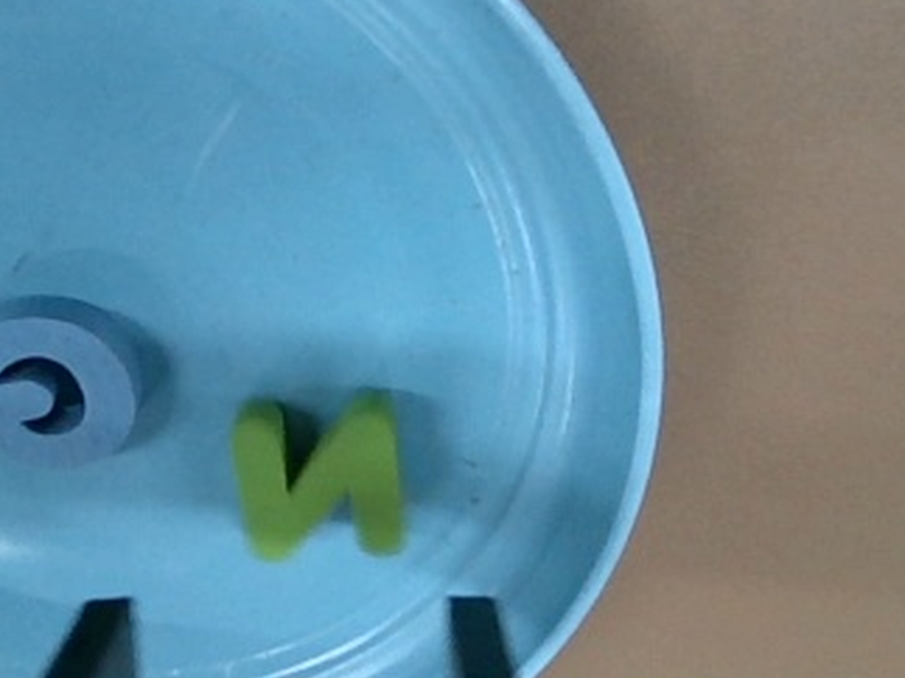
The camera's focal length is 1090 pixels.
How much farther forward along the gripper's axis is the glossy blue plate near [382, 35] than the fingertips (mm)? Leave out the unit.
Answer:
11
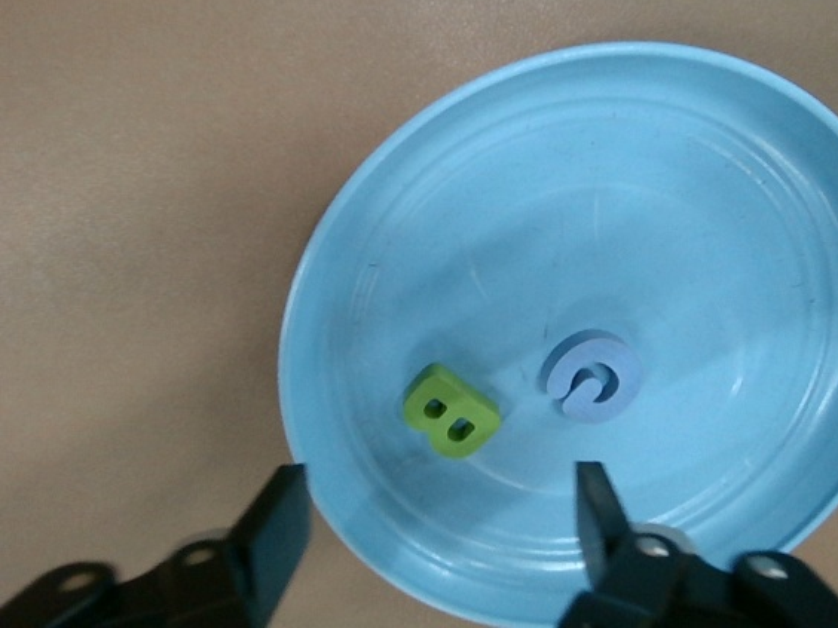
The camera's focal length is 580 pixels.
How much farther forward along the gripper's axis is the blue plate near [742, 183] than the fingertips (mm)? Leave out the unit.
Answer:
25
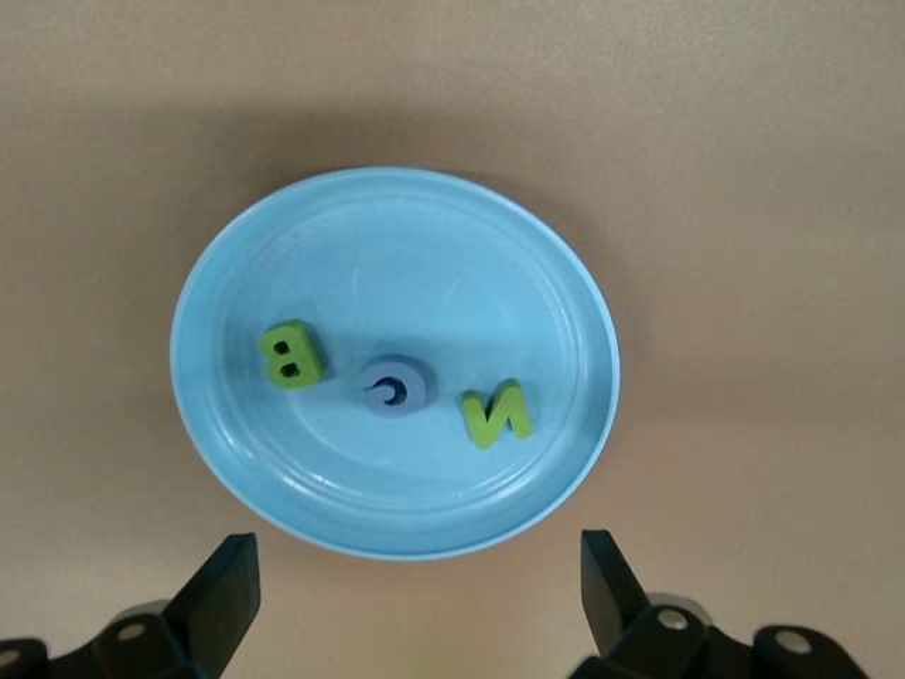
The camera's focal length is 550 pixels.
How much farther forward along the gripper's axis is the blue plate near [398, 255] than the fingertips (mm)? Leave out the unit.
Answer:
84
